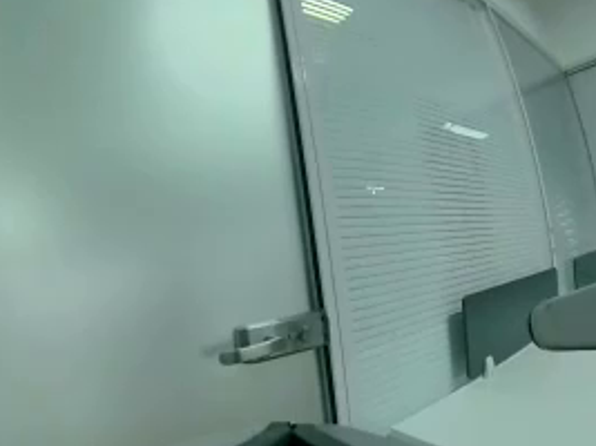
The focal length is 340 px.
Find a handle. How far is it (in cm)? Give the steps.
Position in the image: (275, 344)
Edge pixels: (215, 352), (324, 328)
Apparent span = sqrt((324 - 215)^2 + (352 - 328)^2) = 112 px
Real span: about 20.2 cm
Depth = focal length * real span / apparent span = 340 * 20.2 / 112 = 61.3 cm
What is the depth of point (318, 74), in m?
0.700
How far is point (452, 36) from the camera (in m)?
1.053
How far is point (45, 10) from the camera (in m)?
0.430
